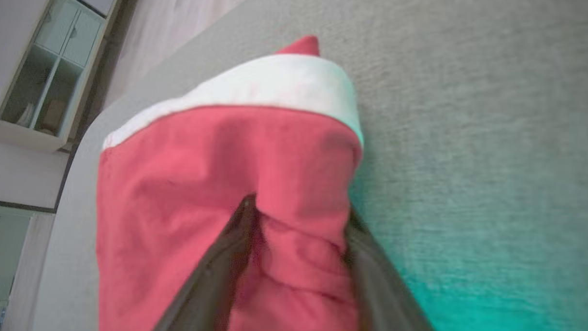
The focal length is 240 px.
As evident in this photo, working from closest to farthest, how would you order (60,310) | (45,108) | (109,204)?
(109,204) → (60,310) → (45,108)

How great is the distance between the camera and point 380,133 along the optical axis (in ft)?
0.324

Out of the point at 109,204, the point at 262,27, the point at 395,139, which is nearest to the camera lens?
the point at 395,139

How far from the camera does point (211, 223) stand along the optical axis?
0.329ft

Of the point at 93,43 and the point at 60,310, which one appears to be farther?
the point at 93,43

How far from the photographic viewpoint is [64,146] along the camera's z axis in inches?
66.69

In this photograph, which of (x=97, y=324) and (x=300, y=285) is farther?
(x=97, y=324)

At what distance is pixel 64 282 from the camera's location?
27.8 centimetres

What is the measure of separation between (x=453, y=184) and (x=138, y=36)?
2.207m

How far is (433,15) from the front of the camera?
103 millimetres

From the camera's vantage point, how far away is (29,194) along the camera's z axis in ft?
4.965

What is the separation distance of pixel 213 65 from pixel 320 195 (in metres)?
0.175

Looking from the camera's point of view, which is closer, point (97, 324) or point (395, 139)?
point (395, 139)

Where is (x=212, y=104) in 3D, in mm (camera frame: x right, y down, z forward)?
(-31, -23, 92)

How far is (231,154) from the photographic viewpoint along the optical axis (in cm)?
9.0

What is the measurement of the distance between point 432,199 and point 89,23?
8.032 ft

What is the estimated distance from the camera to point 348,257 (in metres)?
0.077

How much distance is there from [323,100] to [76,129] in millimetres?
2172

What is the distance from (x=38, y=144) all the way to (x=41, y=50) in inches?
23.60

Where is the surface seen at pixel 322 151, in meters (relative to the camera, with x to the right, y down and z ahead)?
(0.009, -0.004, 0.075)

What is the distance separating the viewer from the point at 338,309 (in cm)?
7.5

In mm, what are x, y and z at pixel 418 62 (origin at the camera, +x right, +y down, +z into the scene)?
(51, -42, 100)

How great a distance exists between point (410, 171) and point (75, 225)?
1.335 ft
